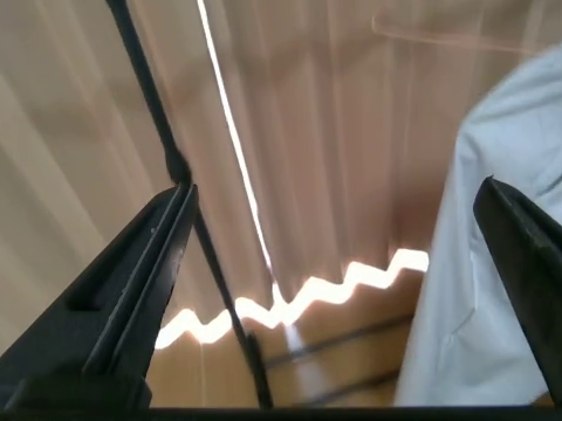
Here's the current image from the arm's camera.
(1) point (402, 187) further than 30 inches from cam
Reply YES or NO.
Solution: YES
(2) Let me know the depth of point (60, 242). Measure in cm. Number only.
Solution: 102.4
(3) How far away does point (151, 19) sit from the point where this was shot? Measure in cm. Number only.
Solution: 73.2
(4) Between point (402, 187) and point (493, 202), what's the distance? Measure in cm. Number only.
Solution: 100.0
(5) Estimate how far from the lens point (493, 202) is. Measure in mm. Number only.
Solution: 125
